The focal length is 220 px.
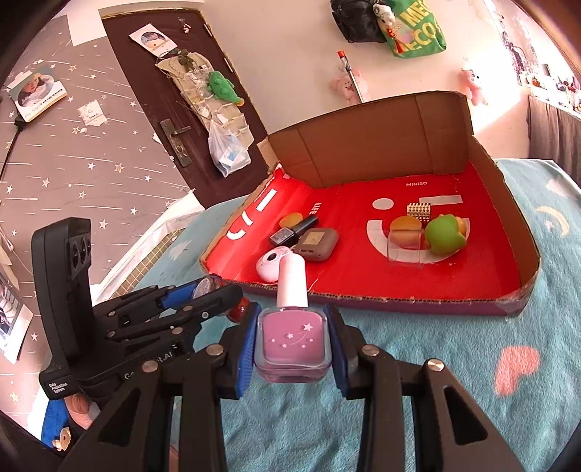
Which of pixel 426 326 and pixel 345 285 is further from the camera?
pixel 345 285

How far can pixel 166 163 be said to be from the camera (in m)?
0.750

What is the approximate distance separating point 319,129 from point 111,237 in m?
0.718

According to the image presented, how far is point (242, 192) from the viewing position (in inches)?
47.70

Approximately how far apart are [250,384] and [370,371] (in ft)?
0.520

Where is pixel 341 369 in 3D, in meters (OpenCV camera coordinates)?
(0.019, 0.044, 0.075)

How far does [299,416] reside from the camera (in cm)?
14.6

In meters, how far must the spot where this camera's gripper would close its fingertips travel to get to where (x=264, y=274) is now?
0.144

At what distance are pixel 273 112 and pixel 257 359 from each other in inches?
61.65

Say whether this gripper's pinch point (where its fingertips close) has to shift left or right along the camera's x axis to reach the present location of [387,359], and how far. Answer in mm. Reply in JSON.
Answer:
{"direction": "right", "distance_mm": 35}

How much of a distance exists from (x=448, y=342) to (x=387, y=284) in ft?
0.281

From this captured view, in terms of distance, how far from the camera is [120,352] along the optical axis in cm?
8.8

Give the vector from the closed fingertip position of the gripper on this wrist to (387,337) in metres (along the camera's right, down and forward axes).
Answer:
(0.081, 0.036, 0.039)

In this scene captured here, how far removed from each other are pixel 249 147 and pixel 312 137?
1.045m

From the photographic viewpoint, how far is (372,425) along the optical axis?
0.045 m

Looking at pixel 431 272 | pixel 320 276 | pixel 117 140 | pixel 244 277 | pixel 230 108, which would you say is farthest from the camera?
pixel 230 108

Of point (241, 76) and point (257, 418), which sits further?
point (241, 76)

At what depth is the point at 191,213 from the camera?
0.851 meters

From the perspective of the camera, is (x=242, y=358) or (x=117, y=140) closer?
(x=242, y=358)

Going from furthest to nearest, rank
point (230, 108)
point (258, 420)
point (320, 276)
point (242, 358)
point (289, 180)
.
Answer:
point (230, 108)
point (289, 180)
point (320, 276)
point (258, 420)
point (242, 358)

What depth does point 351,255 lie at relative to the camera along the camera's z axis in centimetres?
25.5

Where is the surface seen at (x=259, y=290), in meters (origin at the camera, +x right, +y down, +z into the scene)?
(-0.034, 0.042, 0.240)

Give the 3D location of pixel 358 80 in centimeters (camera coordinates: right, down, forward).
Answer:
(36.7, -93.0, 90.0)

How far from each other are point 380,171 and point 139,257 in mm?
789

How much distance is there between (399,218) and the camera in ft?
0.783

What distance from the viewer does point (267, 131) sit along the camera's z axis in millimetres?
1416

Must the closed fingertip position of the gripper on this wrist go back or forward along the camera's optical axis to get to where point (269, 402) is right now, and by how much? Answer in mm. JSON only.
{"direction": "forward", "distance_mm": 36}
